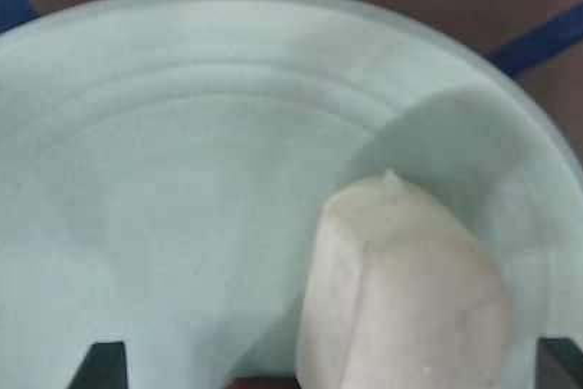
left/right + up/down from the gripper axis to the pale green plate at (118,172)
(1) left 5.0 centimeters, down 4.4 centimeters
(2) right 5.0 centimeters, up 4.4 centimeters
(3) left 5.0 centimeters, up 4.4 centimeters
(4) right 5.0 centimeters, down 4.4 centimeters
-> 3
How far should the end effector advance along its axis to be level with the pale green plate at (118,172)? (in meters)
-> 0.005 meters
